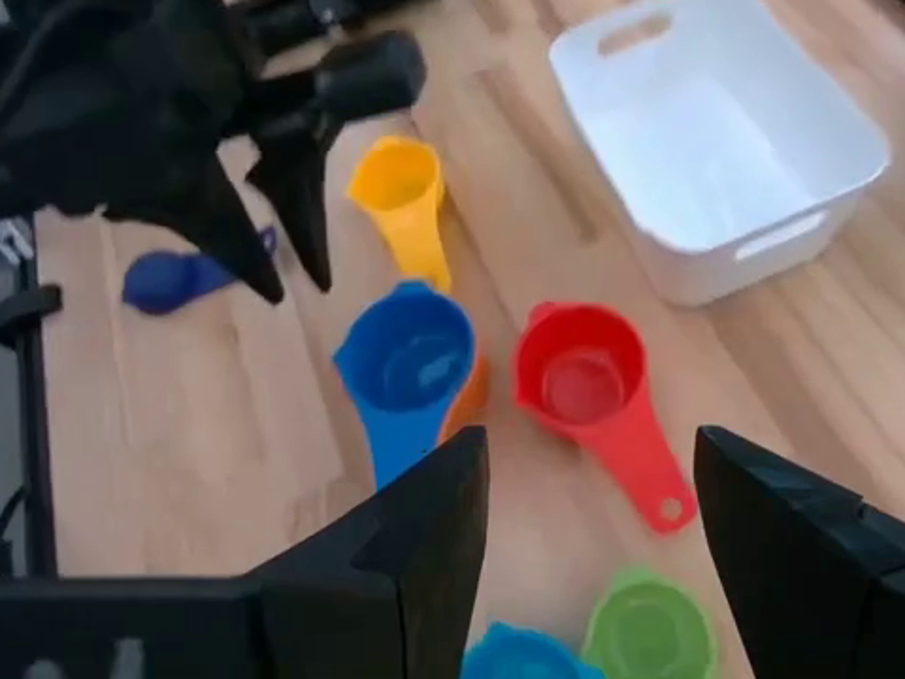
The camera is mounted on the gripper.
Verify: TCP axis passes within 5cm of the red measuring cup at (581, 357). Yes or no? No
How far are the pincers' tips from the blue cup at (410, 364)? Answer in a sentence. The distance from the fingertips to the blue cup at (410, 364) is 29.2cm.
Fingertips to the yellow cup at (398, 189): how far? Answer in a sentence. From the fingertips, the distance to the yellow cup at (398, 189) comes to 38.7cm.
how far do I still have to push forward to be even with the red measuring cup at (581, 357)
Answer in a sentence. The axial distance from the jaws to the red measuring cup at (581, 357) is 26.4cm.
